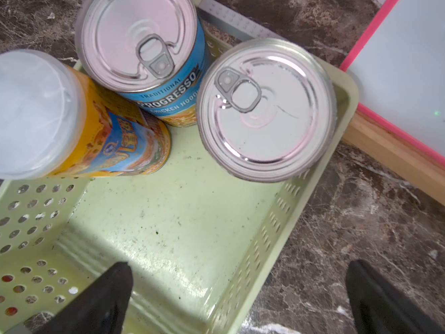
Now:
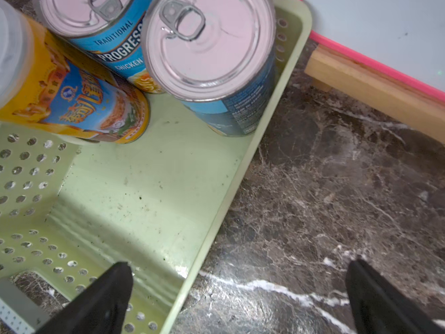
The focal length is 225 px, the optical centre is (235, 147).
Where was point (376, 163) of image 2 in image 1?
[392, 219]
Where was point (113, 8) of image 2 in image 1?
[164, 65]
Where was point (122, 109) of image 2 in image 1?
[151, 150]
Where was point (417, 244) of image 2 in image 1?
[424, 299]
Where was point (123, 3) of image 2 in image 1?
[175, 62]
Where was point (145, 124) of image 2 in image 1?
[166, 158]
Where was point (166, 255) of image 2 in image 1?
[182, 293]
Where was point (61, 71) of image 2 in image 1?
[106, 130]
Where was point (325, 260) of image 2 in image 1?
[339, 308]
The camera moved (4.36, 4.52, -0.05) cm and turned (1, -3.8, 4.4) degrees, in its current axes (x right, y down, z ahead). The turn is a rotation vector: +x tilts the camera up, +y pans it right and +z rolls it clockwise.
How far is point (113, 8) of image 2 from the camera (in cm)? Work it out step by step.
Same point in image 1: (164, 65)
Lens distortion: small, but non-square pixels can throw off triangulation
Depth: about 15.4 cm
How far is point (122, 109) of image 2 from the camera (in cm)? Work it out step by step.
Same point in image 1: (151, 150)
Lens distortion: small
Corrected for the turn = (151, 150) rotated by (-1, 3.8, -4.4) degrees = (168, 160)
Shift in y = 160 - 109 = 51 px
Pixels from centre = 160 - 147 = 13 px
Depth = (focal length * move down - pixels from centre * move ahead) / shift = (225 * 4.52 - 13 * (-0.05)) / 51 = (1017 - (-0.65)) / 51 = 1017.65 / 51 = 20.0 cm
